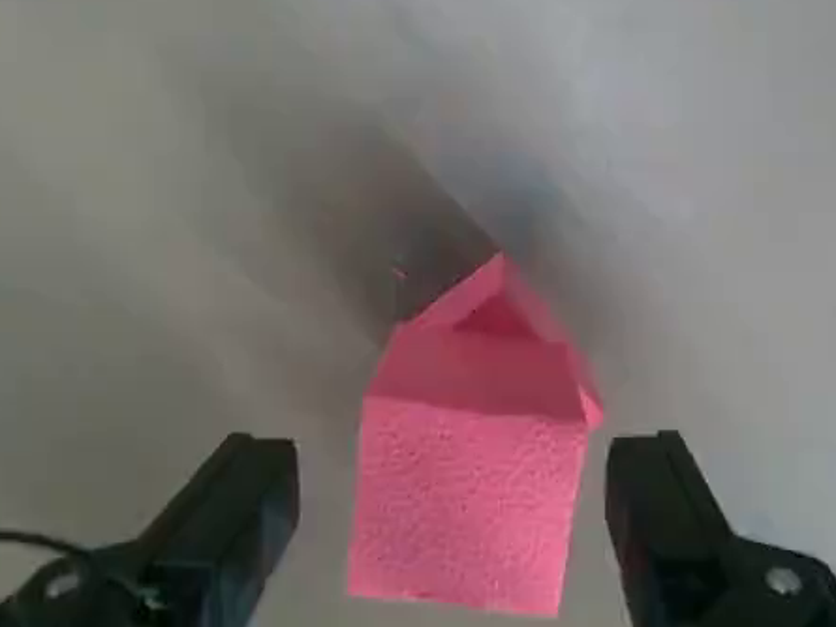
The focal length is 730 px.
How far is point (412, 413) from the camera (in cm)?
18.7
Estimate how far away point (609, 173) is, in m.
0.299
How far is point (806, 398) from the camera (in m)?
0.318
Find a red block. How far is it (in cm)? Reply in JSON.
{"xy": [483, 408], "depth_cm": 18.9}
